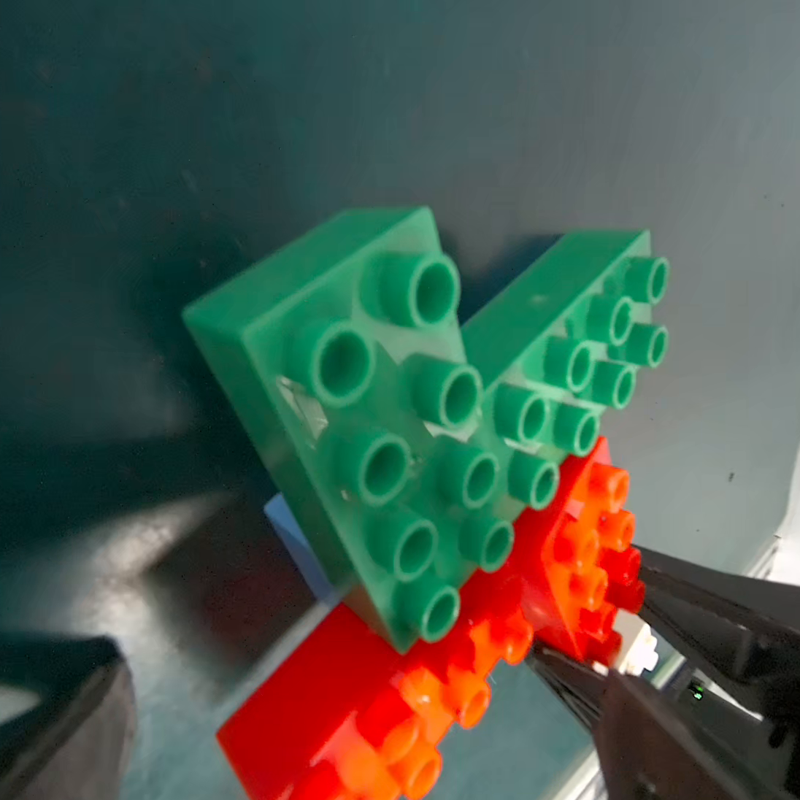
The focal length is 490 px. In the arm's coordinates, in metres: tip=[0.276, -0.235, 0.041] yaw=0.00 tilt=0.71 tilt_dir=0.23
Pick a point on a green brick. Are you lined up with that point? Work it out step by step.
Green brick: pixel (363, 341)
Spot straight below the gripper: (370, 704)
Error right in the image ≈ -0.008 m
Error up in the image ≈ 0.067 m
Image right, in the arm's axes = (cos(yaw), sin(yaw)) = (cos(0.00), sin(0.00)) = (1.000, 0.000)
Image up, in the arm's axes = (-sin(yaw), cos(yaw)) = (0.000, 1.000)
Move = error right · image right + error up · image up = -0.008 · (1.000, 0.000) + 0.067 · (0.000, 1.000) = (-0.008, 0.067) m
Target = tip + move = (0.276, -0.235) + (-0.008, 0.067) = (0.268, -0.168) m
Length of the move = √((-0.008)² + 0.067²) = 0.067 m
Lined up (within 0.02 m)? 0.067 ≥ 0.02, so no
